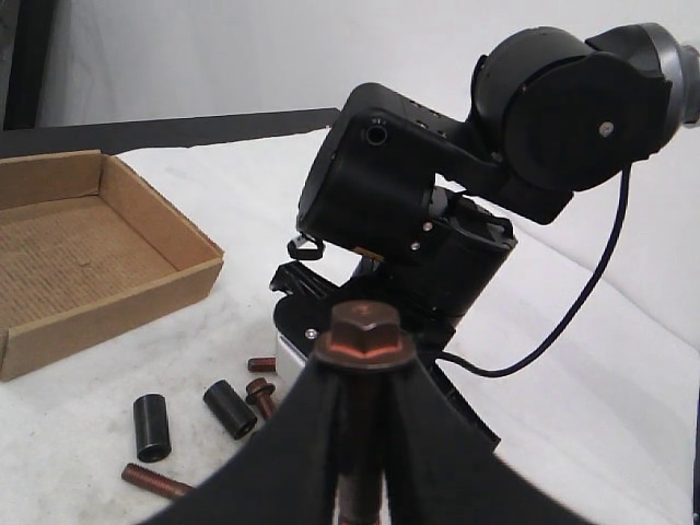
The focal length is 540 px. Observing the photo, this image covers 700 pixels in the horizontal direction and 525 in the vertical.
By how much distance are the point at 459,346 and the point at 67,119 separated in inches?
51.57

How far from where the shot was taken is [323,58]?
3.018 feet

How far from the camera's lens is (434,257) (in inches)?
10.12

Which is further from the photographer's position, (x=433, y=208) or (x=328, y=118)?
(x=328, y=118)

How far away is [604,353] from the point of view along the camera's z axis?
23.80 inches

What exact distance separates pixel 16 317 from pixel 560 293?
584mm

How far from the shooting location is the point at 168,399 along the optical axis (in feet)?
1.10

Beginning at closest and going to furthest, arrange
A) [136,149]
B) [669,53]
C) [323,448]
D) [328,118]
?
[323,448]
[669,53]
[136,149]
[328,118]

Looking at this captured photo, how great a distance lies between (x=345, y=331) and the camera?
4.12 inches

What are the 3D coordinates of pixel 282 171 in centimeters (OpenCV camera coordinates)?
(-8.2, -8.2, 65.1)

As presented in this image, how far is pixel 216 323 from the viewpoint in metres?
0.40

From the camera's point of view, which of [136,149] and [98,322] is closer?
[98,322]

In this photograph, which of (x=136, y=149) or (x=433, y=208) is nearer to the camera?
(x=433, y=208)

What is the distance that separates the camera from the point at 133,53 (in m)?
1.19

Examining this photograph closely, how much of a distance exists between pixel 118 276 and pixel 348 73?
0.61 m

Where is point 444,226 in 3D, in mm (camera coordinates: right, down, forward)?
(43, -6, 250)

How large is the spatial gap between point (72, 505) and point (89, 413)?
5.4 centimetres

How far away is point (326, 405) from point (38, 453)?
25.8 cm

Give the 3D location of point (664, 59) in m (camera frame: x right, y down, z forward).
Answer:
(0.135, -0.077, 0.234)

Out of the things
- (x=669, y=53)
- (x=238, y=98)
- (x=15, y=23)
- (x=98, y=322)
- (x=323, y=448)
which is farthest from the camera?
(x=15, y=23)

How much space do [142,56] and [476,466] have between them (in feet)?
4.18

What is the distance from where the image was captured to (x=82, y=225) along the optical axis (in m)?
0.43

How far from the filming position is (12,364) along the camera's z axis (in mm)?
298
